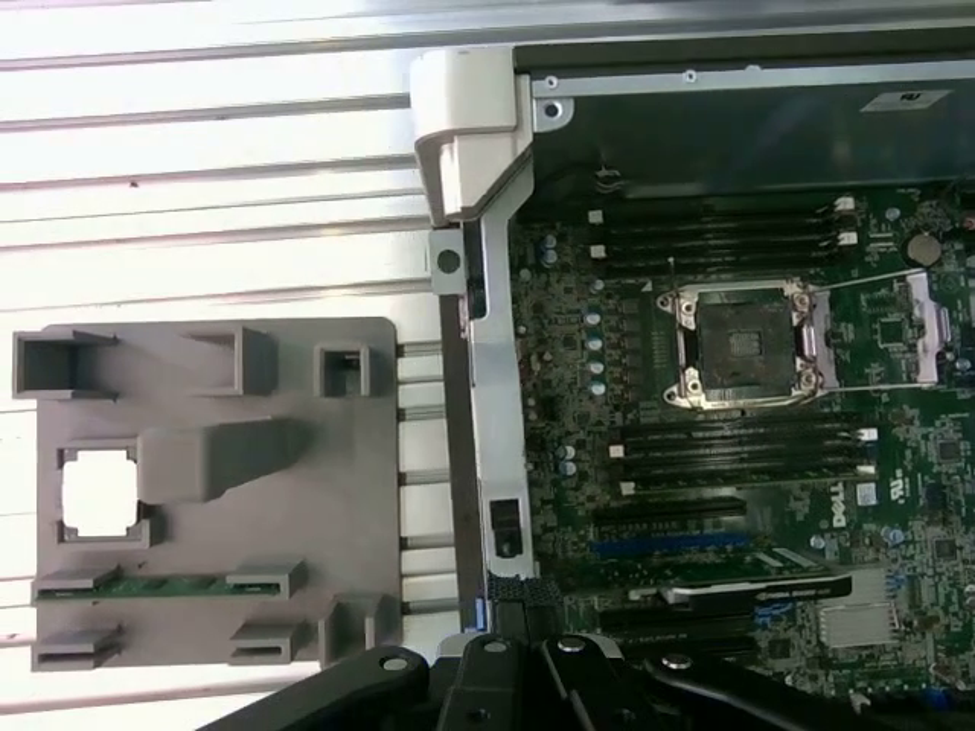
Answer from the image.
The tray measures 218 mm across.
From the viewpoint of this photo, the memory stick is 353 mm away.
The distance between the camera and the cpu comes out to 348 mm.
